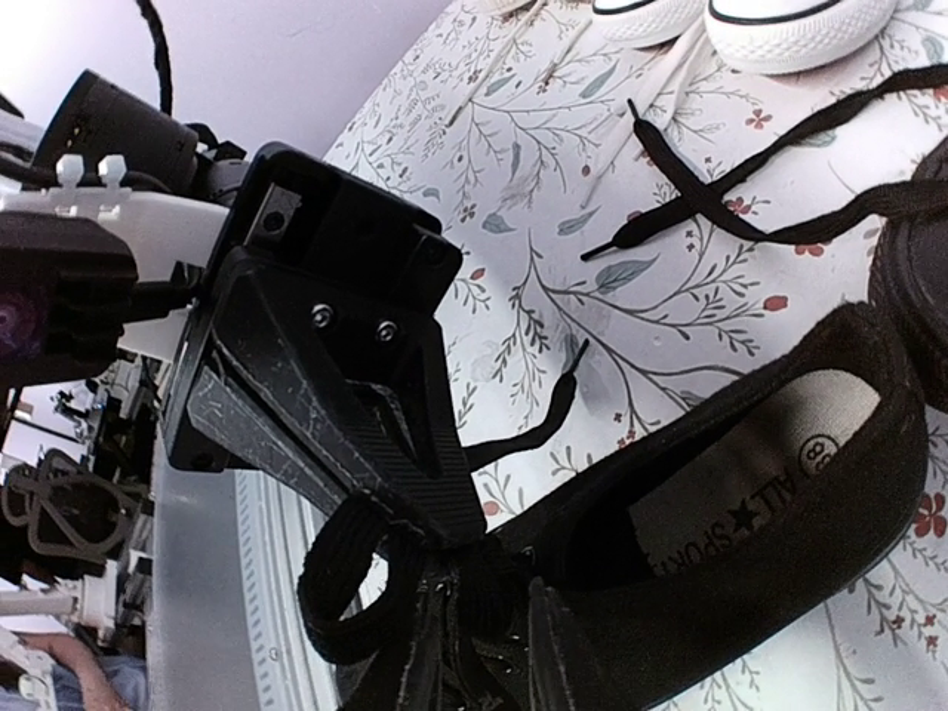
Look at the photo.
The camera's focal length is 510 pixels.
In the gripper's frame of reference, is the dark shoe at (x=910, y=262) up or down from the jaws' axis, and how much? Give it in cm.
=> 6.8 centimeters up
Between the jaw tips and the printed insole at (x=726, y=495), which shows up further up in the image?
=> the printed insole at (x=726, y=495)
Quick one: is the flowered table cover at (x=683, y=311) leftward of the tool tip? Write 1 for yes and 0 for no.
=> 0
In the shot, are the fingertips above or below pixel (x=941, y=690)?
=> above
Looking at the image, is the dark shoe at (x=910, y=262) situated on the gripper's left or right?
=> right
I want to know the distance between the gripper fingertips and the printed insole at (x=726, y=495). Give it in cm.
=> 8.3 centimeters
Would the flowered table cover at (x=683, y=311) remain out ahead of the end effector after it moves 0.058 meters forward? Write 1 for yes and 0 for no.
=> 1
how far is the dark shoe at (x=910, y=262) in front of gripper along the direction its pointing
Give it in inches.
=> 1.2 inches
